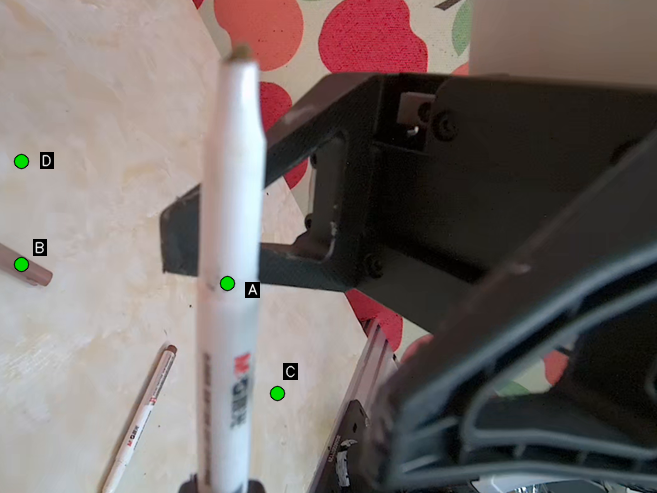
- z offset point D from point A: 21.9 centimeters.
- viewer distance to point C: 46.9 centimeters.
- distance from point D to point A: 31.9 centimeters.
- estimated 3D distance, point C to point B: 30.3 centimeters.
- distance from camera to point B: 24.8 centimeters.
